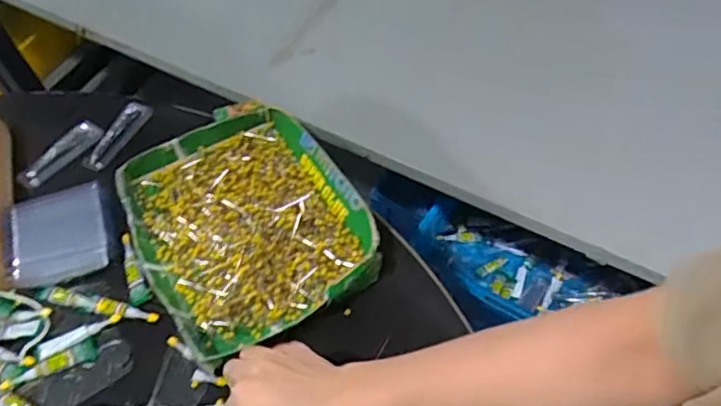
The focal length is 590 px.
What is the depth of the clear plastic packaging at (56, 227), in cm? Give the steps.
Edges: (3, 237), (109, 237)
Actual size ≈ 11.2 cm
Size in pixels = 109 - 3 = 106 px
Depth = focal length · actual size / size in pixels = 590 · 11.2 / 106 = 62.3 cm
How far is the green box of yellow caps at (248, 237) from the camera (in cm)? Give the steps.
Edges: (146, 279), (342, 171)
Actual size ≈ 24.0 cm
Size in pixels = √((342 - 146)² + (279 - 171)²) = 224 px
Depth = focal length · actual size / size in pixels = 590 · 24.0 / 224 = 63.2 cm
